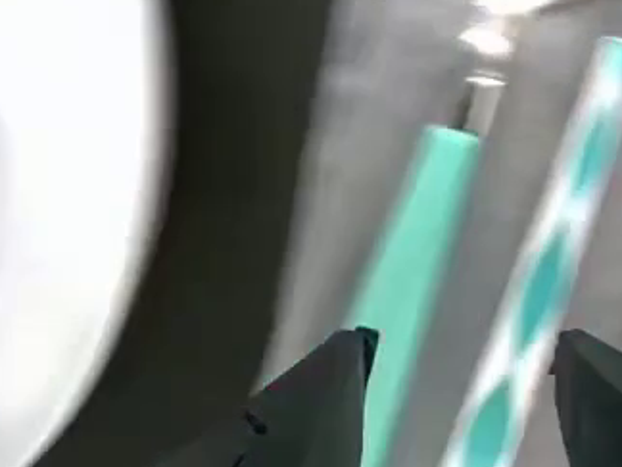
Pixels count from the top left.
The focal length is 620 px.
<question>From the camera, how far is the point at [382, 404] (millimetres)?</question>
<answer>149</answer>
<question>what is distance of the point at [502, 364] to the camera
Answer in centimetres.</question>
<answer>13.8</answer>
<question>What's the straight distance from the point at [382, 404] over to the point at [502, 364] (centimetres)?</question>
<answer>3.1</answer>
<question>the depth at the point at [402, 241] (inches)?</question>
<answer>5.6</answer>
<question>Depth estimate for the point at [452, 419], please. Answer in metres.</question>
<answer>0.143</answer>
